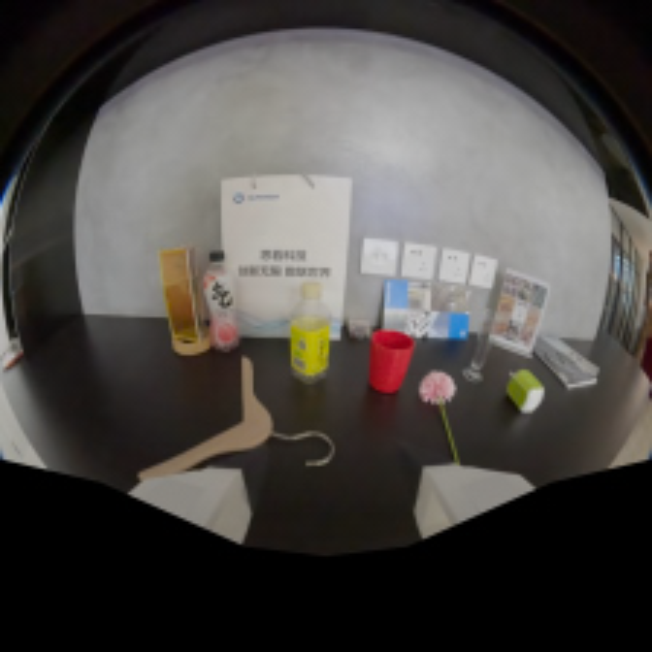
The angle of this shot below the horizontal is 25 degrees.
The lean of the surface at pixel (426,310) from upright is 20 degrees.
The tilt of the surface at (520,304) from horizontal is 86 degrees.
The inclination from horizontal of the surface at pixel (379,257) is 89 degrees.
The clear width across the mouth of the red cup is 60 millimeters.
